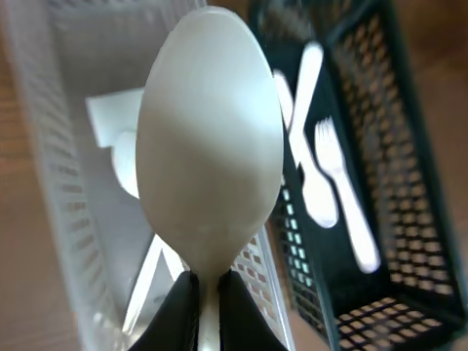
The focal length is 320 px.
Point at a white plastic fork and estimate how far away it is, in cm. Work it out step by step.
Location: (330, 154)
Endpoints: (318, 123), (371, 272)
Span in pixels = sqrt((371 - 318)^2 + (272 - 123)^2) = 158 px
Actual span: about 15.6 cm
Distance = focal length * actual span / span in pixels = 320 * 15.6 / 158 = 31.6 cm
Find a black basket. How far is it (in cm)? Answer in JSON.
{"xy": [399, 308], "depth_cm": 27.9}
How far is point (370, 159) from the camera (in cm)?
29.9
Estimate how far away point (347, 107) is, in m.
0.308
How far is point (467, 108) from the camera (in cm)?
37.4
